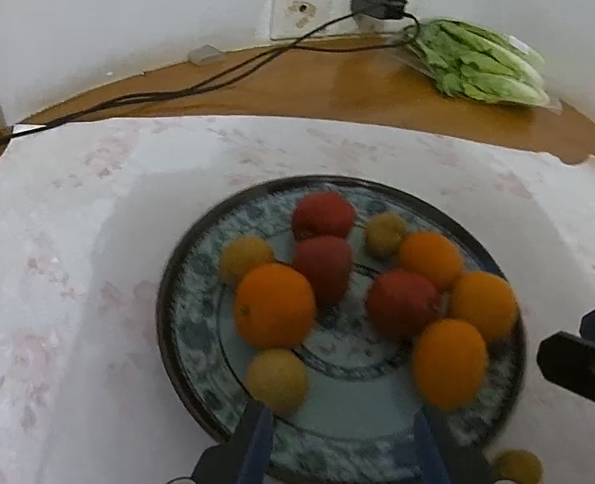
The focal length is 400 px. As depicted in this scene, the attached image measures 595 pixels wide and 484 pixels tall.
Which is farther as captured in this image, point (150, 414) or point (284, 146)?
point (284, 146)

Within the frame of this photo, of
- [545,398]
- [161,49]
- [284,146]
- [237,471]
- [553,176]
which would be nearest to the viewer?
[237,471]

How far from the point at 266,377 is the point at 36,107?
1.263 feet

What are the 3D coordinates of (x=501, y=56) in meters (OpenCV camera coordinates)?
(0.247, -0.247, 0.418)

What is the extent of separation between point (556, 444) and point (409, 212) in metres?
0.16

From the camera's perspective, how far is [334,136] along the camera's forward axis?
0.32 meters

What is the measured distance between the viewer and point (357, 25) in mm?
522

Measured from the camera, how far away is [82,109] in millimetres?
338

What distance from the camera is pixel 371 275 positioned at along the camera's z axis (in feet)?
0.67

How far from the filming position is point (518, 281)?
22.2 centimetres

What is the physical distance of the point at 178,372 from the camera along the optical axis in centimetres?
14.4

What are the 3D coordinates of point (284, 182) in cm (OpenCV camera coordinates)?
(-0.8, -3.4, 23.0)

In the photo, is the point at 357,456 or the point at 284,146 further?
the point at 284,146

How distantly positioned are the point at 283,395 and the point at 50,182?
233mm

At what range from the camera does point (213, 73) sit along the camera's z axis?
15.73 inches

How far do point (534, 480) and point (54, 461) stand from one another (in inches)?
8.00

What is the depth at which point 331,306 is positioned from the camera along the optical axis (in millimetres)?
189

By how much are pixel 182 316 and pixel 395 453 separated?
4.23 inches

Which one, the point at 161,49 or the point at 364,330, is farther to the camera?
the point at 161,49

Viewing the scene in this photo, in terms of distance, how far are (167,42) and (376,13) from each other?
0.865ft

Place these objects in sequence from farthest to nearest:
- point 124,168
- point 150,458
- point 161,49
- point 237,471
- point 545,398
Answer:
point 161,49 > point 124,168 > point 545,398 > point 150,458 > point 237,471

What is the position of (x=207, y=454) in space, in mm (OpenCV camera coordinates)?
(-23, 50, 85)

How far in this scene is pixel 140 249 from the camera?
0.21m
